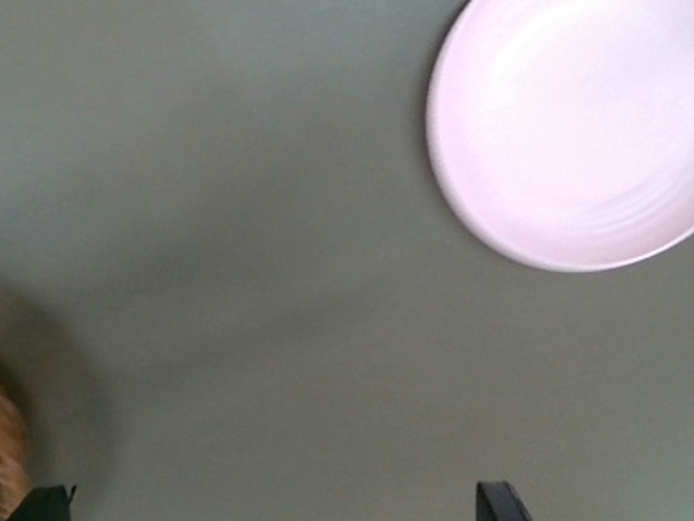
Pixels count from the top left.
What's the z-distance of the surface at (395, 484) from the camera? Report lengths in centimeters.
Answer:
The camera is 50.7 cm from the surface at (395, 484).
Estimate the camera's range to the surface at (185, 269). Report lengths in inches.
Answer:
Approximately 17.7 in.
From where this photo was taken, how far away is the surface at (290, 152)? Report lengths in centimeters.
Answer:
I'd say 42.9 cm.
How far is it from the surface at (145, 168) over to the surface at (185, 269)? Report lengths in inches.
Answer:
They're about 2.8 in apart.
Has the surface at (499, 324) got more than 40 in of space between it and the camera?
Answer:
No.
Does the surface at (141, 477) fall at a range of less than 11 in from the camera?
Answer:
No.
